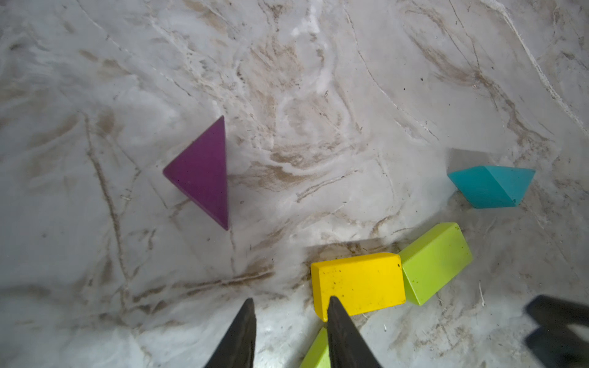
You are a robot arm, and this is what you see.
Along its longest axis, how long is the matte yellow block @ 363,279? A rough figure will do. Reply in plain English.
It measures roughly 0.06 metres.
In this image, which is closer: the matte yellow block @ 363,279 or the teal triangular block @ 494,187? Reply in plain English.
The matte yellow block.
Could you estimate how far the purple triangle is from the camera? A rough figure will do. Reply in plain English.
It's roughly 0.10 metres from the lens.
